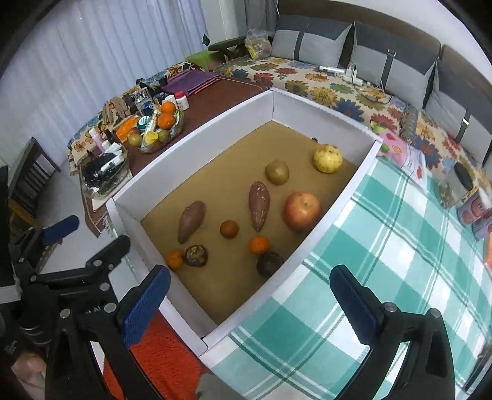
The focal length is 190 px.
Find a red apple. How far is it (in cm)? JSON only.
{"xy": [303, 207], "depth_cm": 29.6}
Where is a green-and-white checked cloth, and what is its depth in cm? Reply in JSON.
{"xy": [409, 249], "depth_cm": 28.5}
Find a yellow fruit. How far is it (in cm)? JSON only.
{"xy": [327, 158], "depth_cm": 35.4}
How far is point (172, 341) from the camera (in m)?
0.24
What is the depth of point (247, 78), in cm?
93.3
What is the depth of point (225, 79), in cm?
88.1
